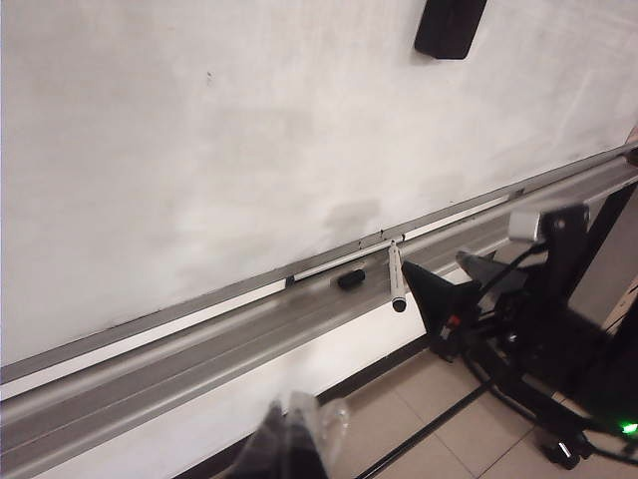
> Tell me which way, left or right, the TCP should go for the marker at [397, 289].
right
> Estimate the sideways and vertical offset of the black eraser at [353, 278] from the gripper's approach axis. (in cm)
4 cm right, 22 cm down
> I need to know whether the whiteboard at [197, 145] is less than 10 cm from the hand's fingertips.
no
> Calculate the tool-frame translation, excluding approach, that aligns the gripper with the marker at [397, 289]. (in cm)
9 cm right, 22 cm down
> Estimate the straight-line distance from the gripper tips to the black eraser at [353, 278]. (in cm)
about 44 cm
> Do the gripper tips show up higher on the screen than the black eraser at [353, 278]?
no
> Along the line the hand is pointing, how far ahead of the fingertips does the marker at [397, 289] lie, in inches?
about 14 in
